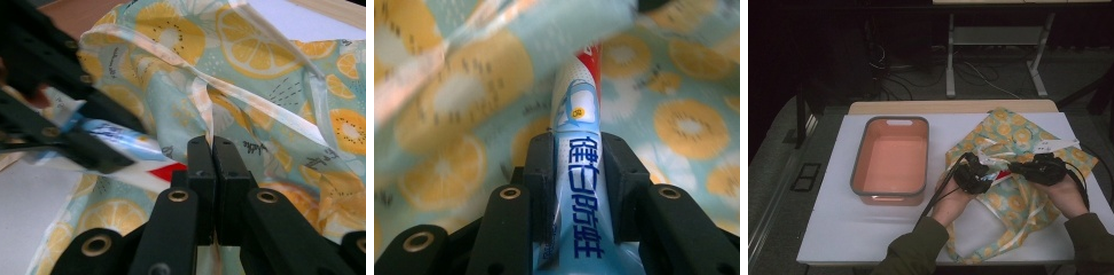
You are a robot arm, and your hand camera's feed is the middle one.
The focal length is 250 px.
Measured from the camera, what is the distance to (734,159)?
0.158 meters

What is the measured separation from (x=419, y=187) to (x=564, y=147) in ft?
0.333

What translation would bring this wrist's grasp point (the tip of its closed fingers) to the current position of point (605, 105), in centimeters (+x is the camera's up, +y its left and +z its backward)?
(2.9, -2.6, -5.7)

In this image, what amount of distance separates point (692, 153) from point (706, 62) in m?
0.079

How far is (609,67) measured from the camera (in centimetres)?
18.5

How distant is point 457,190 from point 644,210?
10.9 centimetres

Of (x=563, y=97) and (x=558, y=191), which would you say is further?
(x=563, y=97)

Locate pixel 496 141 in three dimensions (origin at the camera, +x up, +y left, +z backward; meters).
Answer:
(-0.003, 0.037, -0.154)

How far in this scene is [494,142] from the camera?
15.4 centimetres

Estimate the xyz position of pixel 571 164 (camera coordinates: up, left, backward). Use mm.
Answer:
(-9, -5, -85)

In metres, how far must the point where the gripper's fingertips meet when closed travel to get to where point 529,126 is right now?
0.055

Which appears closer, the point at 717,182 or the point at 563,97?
the point at 563,97

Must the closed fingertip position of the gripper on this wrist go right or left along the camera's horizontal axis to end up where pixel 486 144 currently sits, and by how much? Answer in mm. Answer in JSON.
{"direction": "left", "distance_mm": 51}

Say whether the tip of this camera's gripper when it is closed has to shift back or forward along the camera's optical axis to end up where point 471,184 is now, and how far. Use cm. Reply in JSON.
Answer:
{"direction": "forward", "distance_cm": 2.8}

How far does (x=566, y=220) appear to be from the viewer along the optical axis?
75 millimetres

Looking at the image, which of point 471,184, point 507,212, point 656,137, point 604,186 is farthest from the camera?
point 656,137

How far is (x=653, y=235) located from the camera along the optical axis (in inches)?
2.52

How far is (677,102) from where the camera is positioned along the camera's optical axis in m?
0.175

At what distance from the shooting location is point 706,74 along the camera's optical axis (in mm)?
185

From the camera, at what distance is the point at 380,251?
13.0 centimetres

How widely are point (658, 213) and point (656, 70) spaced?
14.9cm

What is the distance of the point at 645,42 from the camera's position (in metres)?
0.196

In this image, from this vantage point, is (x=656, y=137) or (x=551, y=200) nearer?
(x=551, y=200)

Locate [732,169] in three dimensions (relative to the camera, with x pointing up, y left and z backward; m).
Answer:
(-0.020, -0.109, -0.155)

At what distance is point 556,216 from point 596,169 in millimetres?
21

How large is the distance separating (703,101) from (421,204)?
0.637ft

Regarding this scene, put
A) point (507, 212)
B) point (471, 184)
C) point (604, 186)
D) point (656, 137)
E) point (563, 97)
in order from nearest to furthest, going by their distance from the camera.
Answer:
point (507, 212), point (604, 186), point (563, 97), point (471, 184), point (656, 137)
